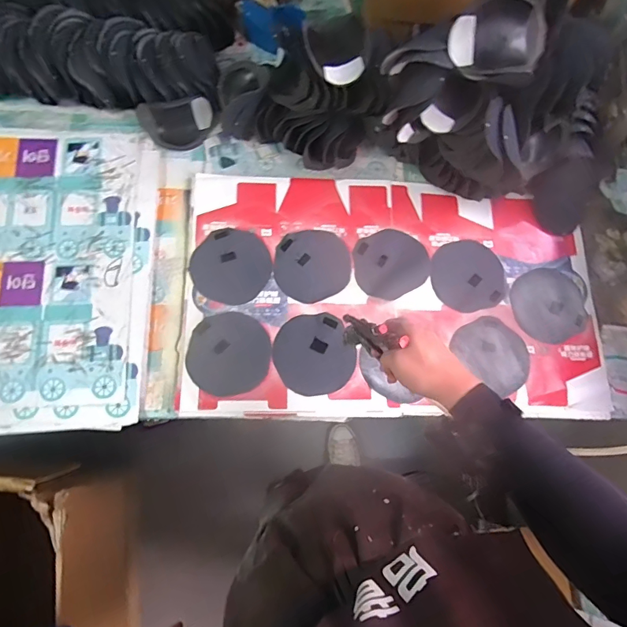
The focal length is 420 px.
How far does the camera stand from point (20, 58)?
80.5 centimetres

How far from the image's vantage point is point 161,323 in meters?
0.773

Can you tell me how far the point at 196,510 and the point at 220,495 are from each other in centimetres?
10.4

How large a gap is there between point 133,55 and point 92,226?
347mm

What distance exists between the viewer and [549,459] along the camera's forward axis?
16.80 inches

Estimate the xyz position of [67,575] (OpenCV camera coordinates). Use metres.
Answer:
(-0.485, 0.518, 0.824)

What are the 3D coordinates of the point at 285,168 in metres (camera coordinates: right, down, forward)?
(-0.059, -0.306, 0.879)

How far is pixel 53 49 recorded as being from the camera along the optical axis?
80.5 centimetres

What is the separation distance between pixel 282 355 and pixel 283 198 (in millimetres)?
317

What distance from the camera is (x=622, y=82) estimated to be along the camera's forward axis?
1015mm

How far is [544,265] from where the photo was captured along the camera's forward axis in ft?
2.835

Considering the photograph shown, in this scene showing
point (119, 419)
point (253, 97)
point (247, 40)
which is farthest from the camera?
point (247, 40)

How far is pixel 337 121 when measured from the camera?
2.559ft

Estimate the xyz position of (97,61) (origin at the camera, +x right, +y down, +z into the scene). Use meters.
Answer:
(-0.419, -0.488, 0.809)

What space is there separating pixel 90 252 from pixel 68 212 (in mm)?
98

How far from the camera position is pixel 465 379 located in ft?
1.511

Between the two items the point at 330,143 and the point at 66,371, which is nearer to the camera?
the point at 66,371

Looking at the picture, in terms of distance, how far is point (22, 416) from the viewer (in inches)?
27.66

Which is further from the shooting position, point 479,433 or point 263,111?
point 263,111

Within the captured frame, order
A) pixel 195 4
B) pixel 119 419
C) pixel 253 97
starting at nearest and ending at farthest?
1. pixel 119 419
2. pixel 253 97
3. pixel 195 4

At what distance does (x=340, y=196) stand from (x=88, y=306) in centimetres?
52.9

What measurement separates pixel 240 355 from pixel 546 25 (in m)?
0.723

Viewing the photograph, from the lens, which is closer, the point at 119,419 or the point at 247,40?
the point at 119,419
